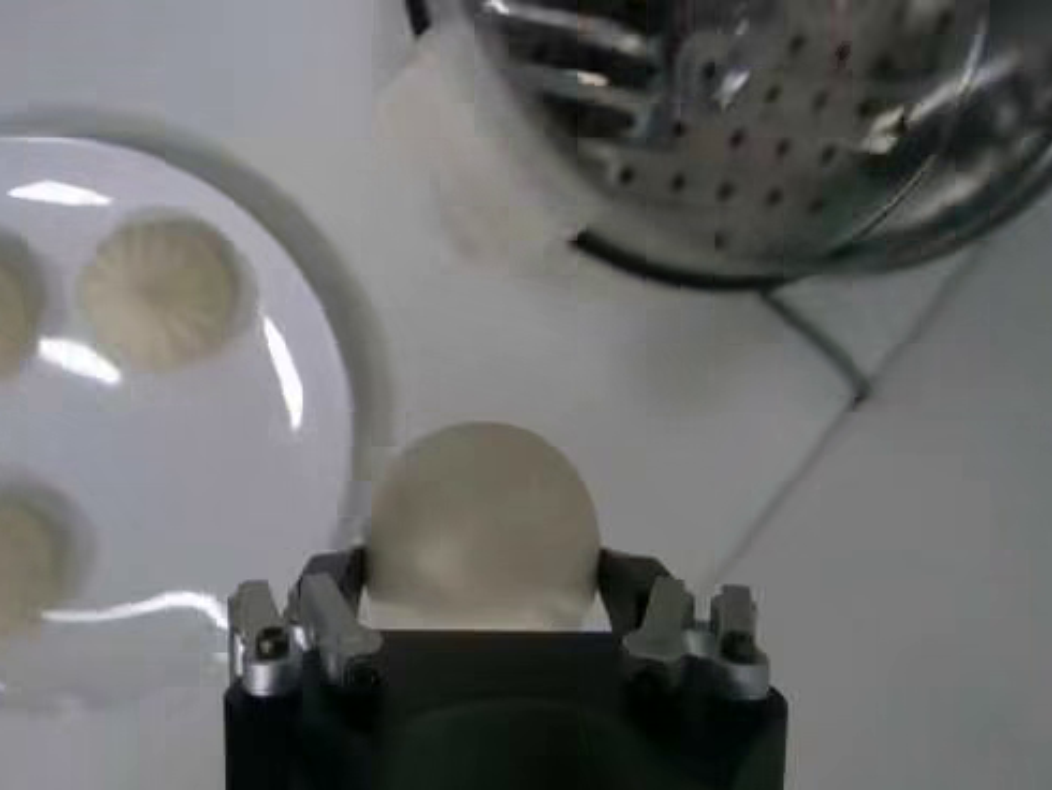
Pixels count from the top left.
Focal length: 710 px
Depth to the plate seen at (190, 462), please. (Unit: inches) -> 16.5 inches
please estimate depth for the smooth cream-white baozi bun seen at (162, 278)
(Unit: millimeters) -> 380 millimeters
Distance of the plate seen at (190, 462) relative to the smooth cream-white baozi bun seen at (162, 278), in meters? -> 0.109 meters
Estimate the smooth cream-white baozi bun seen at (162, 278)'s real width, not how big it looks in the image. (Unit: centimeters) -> 8.3 centimeters
